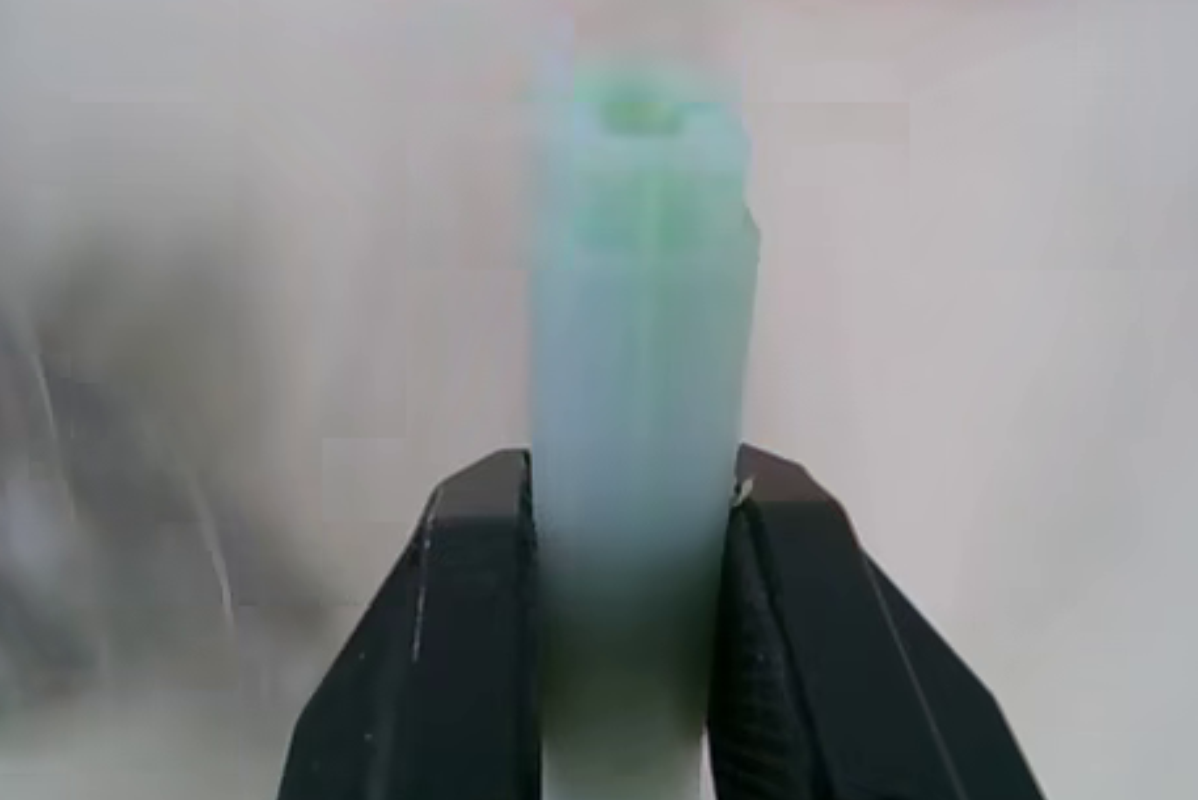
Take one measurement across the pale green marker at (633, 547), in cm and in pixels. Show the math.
Real span ≈ 1.4 cm
Endpoints: (539, 545), (719, 549)
Apparent span = √((719 − 539)² + (549 − 545)²) = 180 px
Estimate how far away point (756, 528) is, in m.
0.076
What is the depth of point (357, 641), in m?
0.066
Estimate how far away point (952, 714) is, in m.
0.062
